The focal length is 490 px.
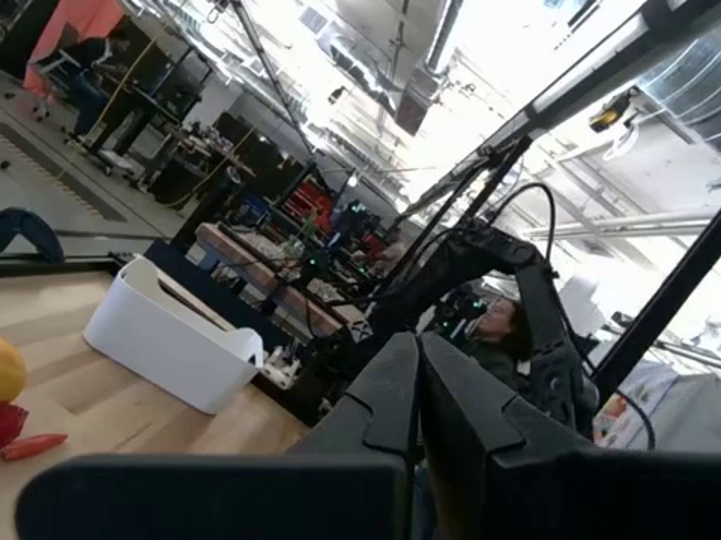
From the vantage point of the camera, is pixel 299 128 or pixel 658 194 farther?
pixel 299 128

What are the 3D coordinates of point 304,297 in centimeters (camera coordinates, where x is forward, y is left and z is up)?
(183.0, 20.9, -10.4)

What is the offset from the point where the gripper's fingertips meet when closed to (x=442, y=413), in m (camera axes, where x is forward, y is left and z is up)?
(-0.029, 0.000, -0.004)

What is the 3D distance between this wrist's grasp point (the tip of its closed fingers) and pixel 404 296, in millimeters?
638

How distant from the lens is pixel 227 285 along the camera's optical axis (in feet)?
6.083

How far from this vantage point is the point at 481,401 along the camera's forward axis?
0.072 metres

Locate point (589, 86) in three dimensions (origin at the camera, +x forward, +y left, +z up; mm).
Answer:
(2217, -1062, 853)

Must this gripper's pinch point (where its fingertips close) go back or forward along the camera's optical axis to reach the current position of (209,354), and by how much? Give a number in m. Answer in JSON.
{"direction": "forward", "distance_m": 0.447}

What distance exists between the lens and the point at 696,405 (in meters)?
2.718

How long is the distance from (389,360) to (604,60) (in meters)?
2.353

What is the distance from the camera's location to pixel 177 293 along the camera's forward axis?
2.777 feet

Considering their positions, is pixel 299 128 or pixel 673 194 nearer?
pixel 673 194

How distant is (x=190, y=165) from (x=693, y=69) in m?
4.367

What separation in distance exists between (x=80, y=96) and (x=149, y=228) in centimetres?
143.6

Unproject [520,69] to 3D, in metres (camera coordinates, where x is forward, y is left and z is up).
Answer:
(3.591, -1.193, 1.495)

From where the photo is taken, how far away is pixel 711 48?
2137 millimetres

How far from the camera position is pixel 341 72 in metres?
5.000

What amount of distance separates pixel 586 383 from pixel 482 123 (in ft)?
14.461

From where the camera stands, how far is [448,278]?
0.716 meters

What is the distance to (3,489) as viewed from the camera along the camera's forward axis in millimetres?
319

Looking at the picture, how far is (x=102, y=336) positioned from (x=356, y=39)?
199.04 inches

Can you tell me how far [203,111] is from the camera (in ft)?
16.339

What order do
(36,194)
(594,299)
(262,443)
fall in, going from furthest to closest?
(594,299), (36,194), (262,443)

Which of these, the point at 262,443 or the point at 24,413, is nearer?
the point at 24,413

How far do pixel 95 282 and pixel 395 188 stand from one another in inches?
176.23

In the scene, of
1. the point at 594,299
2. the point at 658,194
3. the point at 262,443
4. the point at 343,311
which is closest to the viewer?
the point at 262,443

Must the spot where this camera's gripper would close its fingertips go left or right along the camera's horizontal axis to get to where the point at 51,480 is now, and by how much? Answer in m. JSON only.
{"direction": "left", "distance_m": 0.036}
